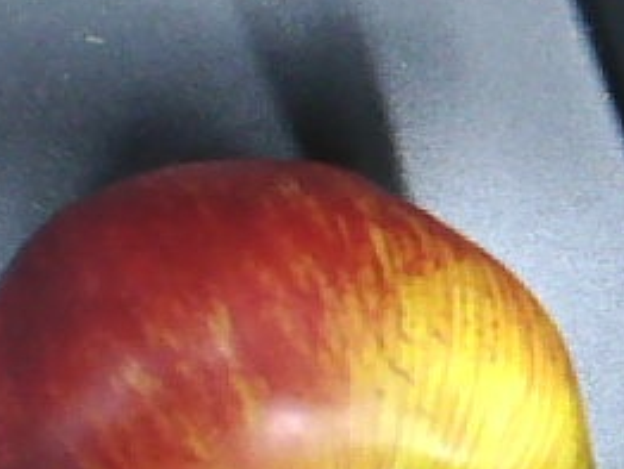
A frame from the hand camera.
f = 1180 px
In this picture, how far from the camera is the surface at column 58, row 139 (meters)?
About 0.18 m.
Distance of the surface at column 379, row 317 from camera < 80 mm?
No.
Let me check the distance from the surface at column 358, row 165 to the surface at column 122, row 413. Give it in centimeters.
About 9 cm.
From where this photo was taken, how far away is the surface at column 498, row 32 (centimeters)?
About 18 cm.
